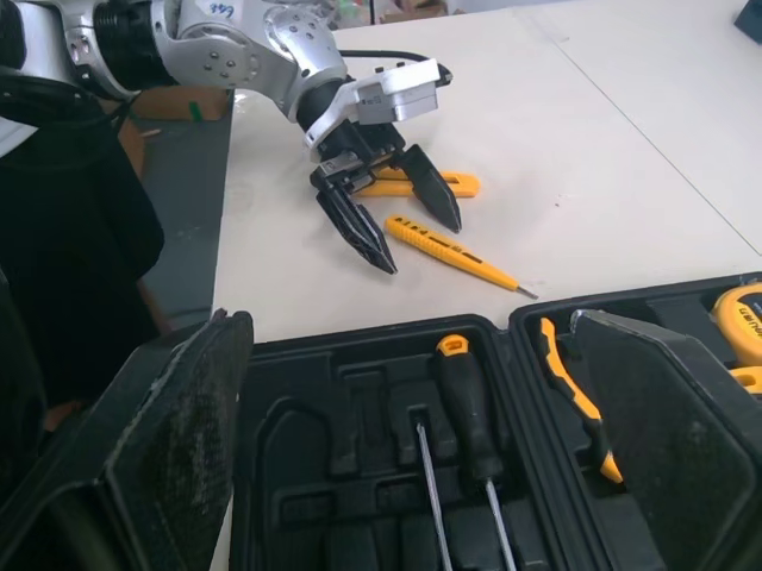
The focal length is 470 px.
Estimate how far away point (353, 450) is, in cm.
24.1
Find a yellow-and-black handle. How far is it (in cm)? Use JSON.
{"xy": [564, 383], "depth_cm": 24.7}
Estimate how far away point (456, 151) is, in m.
0.43
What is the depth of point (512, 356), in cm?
26.2
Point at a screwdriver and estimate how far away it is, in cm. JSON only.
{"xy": [400, 226], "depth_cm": 35.1}
